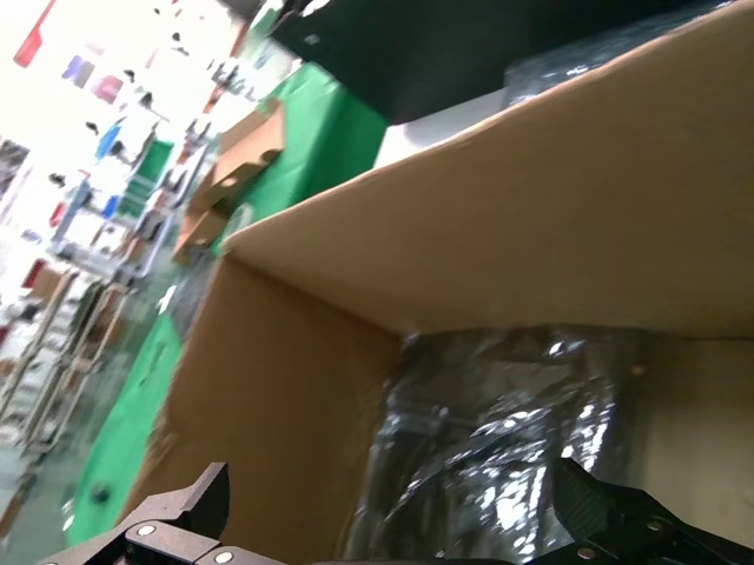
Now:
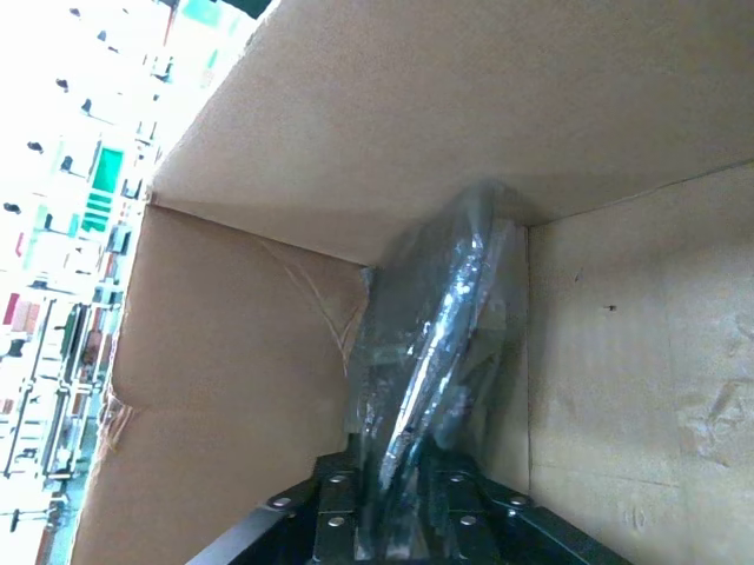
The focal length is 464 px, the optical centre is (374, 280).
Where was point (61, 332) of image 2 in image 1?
[75, 306]
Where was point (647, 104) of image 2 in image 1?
[681, 283]
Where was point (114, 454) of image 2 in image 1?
[156, 475]
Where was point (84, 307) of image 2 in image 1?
[102, 287]
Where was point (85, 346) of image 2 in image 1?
[94, 324]
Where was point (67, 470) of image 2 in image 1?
[49, 442]
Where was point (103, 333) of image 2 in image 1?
[114, 315]
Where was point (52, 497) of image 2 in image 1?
[28, 467]
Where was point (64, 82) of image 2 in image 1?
[132, 73]
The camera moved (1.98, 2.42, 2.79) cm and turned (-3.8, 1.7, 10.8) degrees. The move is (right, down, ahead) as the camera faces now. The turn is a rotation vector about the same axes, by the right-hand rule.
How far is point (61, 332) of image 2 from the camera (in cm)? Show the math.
In image 1: (75, 306)
Lens distortion: small
Without the rotation = (75, 306) rotated by (3.8, -1.7, -10.8) degrees = (64, 333)
Parallax in x = 64 - 61 = 3 px, too small to triangulate
Estimated depth ≈ 560.1 cm
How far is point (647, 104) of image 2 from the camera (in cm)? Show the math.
In image 1: (681, 283)
Lens distortion: small
Without the rotation = (681, 283) rotated by (3.8, -1.7, -10.8) degrees = (656, 197)
Parallax in y = 197 - 104 = 93 px
Pixels from centre = 197 - 280 = -83 px
Depth = (focal length × move down - pixels from centre × move ahead) / parallax = (464 × 2.42 - (-83) × 2.79) / 93 = (1122.88 - (-231.57)) / 93 = 1354.45 / 93 = 14.6 cm
